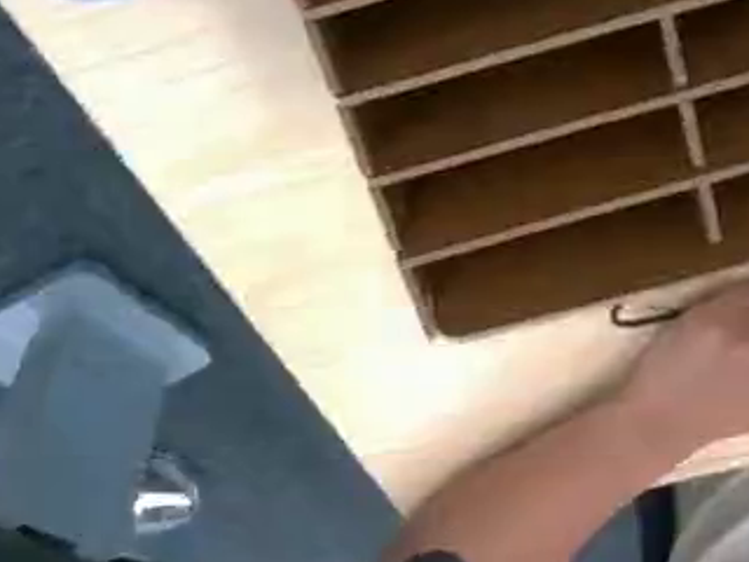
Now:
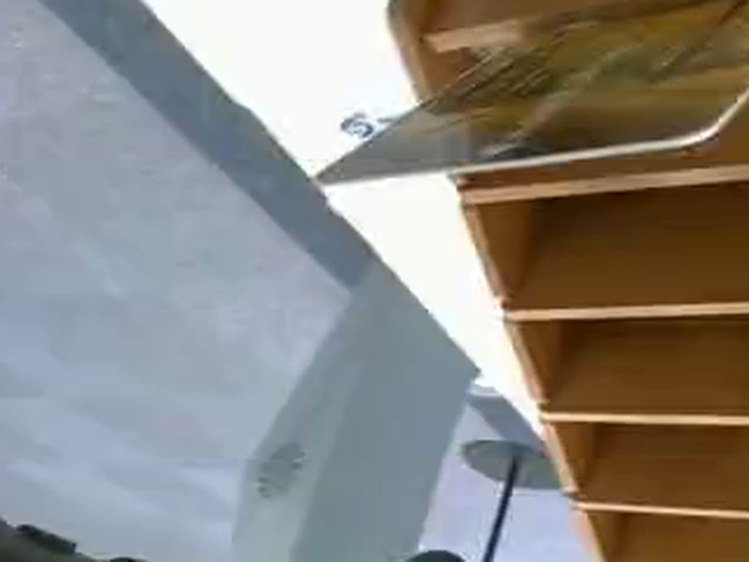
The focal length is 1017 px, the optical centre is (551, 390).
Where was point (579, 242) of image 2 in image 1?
out of view
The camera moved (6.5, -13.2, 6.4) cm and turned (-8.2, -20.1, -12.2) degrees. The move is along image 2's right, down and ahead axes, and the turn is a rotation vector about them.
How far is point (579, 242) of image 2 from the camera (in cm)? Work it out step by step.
Match in image 1: out of view, so can't triangulate
Depth ≈ 20.5 cm
